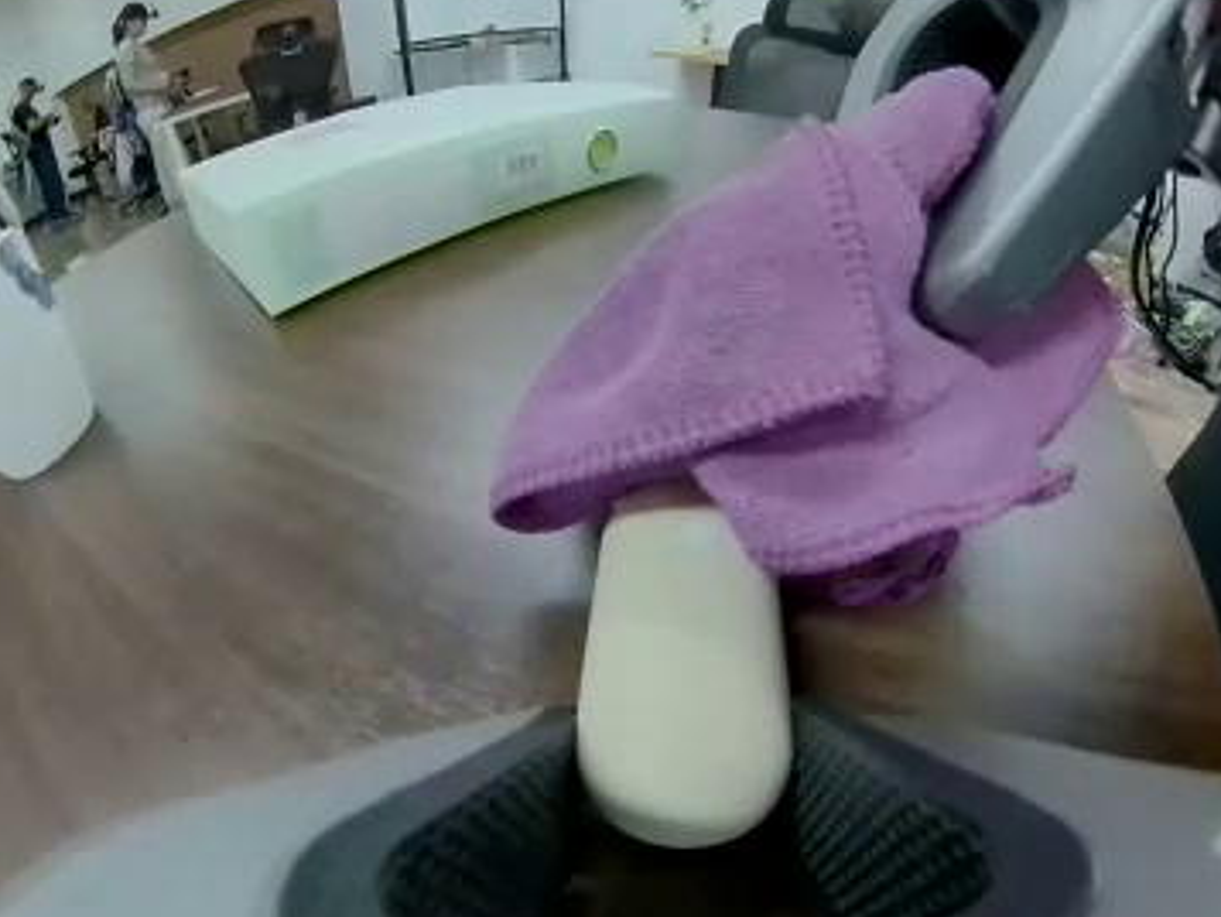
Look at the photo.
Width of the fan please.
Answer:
Around 1.6 in across.
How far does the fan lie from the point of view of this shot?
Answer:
Somewhere near 3.5 in.
